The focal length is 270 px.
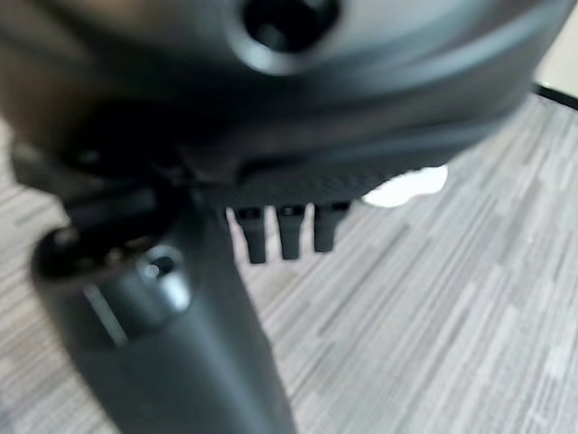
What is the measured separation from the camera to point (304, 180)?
6.6cm

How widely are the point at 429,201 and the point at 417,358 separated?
1.512ft

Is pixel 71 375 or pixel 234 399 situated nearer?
pixel 234 399

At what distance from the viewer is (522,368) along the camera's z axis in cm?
60.1

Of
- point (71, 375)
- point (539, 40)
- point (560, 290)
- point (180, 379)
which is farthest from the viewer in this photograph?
point (560, 290)

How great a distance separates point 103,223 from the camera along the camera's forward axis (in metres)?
0.068

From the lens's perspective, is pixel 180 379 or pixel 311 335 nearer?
pixel 180 379

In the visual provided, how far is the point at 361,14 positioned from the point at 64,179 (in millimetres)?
70

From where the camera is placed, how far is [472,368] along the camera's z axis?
1.932ft

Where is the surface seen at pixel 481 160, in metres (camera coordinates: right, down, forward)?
(0.666, -0.226, 0.938)

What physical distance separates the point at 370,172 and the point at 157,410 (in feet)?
0.278

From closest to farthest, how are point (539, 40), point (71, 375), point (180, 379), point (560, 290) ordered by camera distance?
point (539, 40), point (180, 379), point (71, 375), point (560, 290)

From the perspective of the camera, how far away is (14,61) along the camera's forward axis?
4.4 cm

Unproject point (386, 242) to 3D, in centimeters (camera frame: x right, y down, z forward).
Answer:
(26.7, 4.4, 73.6)

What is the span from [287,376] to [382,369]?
0.651 ft

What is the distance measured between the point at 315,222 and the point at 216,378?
0.217 feet

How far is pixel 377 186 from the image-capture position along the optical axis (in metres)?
0.074

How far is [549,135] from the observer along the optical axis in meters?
1.040

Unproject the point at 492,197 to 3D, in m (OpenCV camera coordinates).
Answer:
(0.650, -0.091, 0.867)

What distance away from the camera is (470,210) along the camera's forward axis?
833 millimetres

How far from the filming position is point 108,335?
0.201 ft
